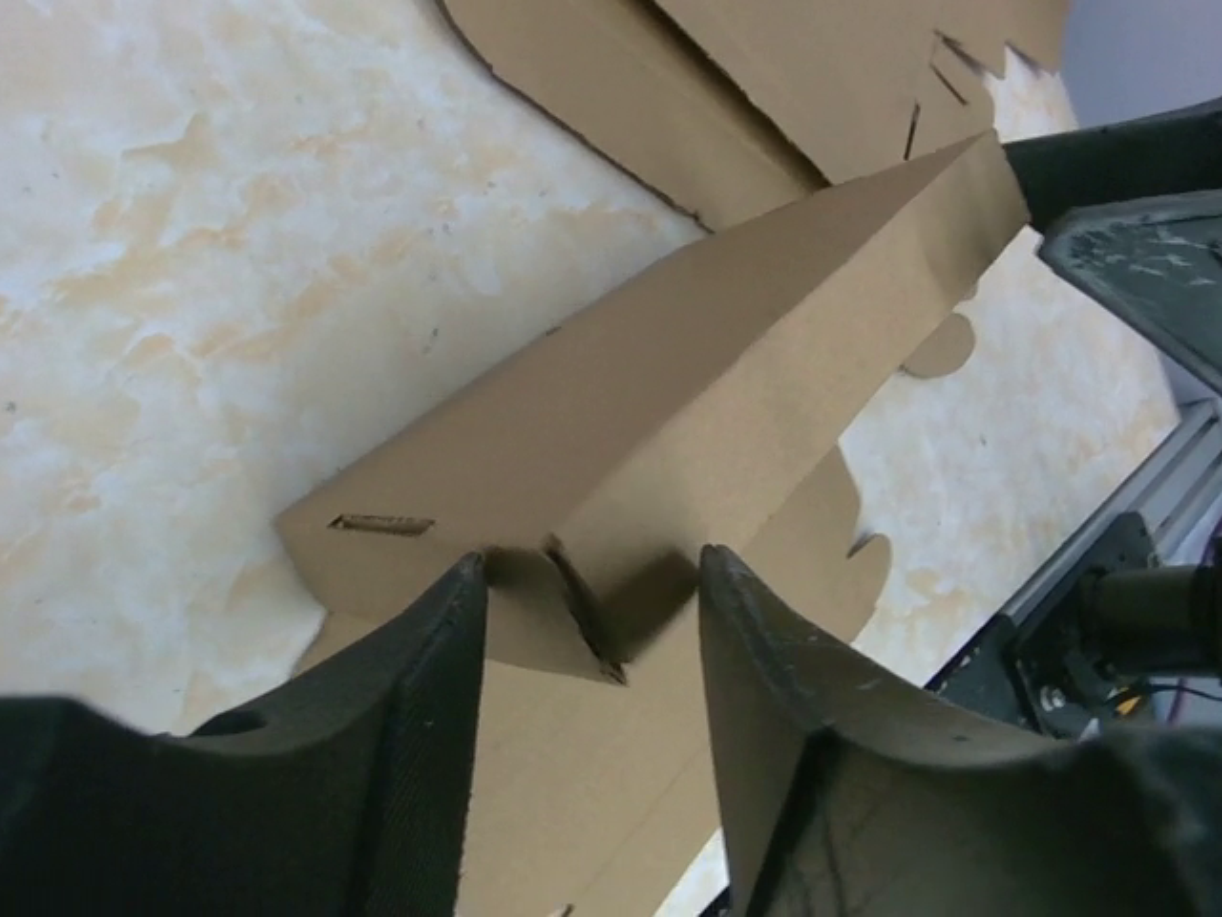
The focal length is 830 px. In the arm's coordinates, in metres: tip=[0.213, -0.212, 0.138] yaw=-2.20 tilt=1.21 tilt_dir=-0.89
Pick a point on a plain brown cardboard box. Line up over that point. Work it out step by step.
Plain brown cardboard box: pixel (642, 438)
Spot straight below the gripper: (597, 565)
Gap right in the image ≈ 0.006 m
Gap up in the image ≈ 0.024 m
Image right, in the arm's axes = (cos(yaw), sin(yaw)) = (cos(-2.20), sin(-2.20)) = (-0.589, -0.808)
Image up, in the arm's axes = (-sin(yaw), cos(yaw)) = (0.808, -0.589)
Move = gap right × image right + gap up × image up = 0.006 × (-0.589, -0.808) + 0.024 × (0.808, -0.589) = (0.016, -0.019) m
Goal = tip + move = (0.213, -0.212) + (0.016, -0.019) = (0.229, -0.231) m
Length of the move = √(0.016² + (-0.019)²) = 0.025 m
Lined up to begin with (within 0.02 m)? 0.025 ≥ 0.02, so no
